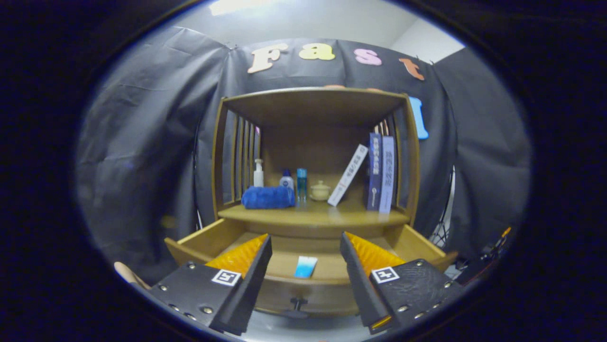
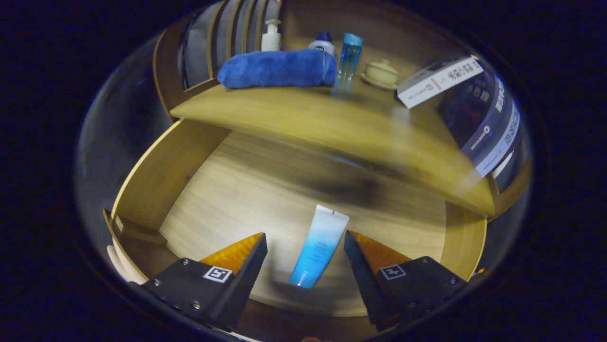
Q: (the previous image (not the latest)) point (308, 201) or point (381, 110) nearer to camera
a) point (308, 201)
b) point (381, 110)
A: b
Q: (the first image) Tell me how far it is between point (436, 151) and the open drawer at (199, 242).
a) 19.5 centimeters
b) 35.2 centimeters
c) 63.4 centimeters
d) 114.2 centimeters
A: d
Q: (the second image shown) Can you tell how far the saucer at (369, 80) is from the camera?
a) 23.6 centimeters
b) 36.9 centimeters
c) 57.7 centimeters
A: a
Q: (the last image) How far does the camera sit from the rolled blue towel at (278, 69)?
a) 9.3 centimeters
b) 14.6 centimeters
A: b
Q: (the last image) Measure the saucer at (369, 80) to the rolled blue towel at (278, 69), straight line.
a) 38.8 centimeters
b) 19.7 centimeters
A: b
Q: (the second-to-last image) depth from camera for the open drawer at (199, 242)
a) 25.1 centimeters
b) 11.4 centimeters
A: a
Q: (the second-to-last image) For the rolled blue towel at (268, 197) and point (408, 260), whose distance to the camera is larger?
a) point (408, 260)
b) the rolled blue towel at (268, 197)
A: b
